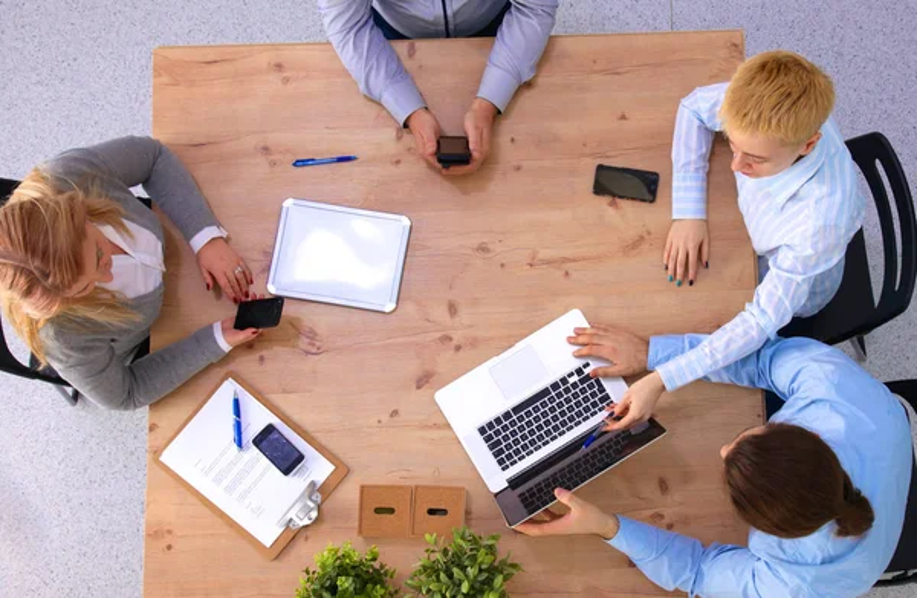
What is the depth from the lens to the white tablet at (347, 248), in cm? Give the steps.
Edge pixels: (274, 245), (404, 265)
Actual size across the line of sight ≈ 25.6 cm
Apparent size = √((404 − 274)² + (265 − 245)²) = 132 px
Focal length ≈ 690 px
Distance from the camera = focal length × actual size ÷ apparent size = 690 × 25.6 ÷ 132 = 133.8 cm
